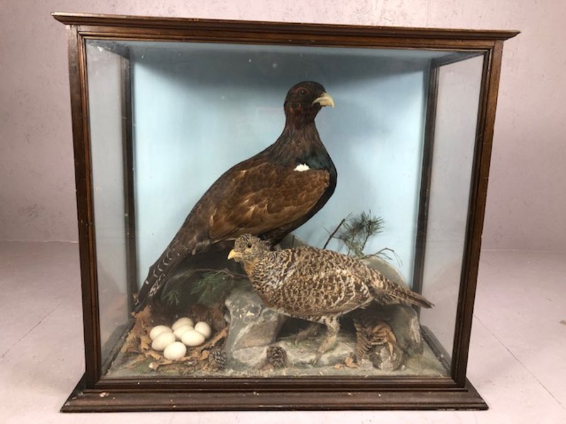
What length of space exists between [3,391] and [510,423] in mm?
1347

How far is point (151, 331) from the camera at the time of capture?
144cm

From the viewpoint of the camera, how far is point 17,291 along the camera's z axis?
209 cm

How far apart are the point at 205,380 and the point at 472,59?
1068 mm

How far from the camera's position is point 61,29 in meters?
2.58

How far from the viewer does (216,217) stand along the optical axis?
1.37 m

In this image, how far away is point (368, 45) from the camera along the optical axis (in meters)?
1.17

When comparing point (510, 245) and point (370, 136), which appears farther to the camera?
point (510, 245)

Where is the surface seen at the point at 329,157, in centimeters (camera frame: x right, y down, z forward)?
(13, -15, 136)

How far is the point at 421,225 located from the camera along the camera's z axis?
4.66ft

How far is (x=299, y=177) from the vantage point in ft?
4.36

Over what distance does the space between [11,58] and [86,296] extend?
1.87 metres

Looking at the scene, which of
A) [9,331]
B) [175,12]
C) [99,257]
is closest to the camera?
[99,257]

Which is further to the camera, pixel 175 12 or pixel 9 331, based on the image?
pixel 175 12

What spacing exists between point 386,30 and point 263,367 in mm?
919

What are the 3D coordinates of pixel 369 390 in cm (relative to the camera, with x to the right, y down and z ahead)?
(23, 48, 137)

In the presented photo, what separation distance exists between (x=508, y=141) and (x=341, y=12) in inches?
44.4

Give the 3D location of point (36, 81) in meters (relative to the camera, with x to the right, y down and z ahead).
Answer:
(-1.28, -0.67, 2.62)

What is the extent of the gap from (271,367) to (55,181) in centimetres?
191

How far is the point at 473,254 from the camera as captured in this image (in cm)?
130

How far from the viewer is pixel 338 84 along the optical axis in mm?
1299

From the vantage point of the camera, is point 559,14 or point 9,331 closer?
point 9,331

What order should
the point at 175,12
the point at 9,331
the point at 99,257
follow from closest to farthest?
1. the point at 99,257
2. the point at 9,331
3. the point at 175,12
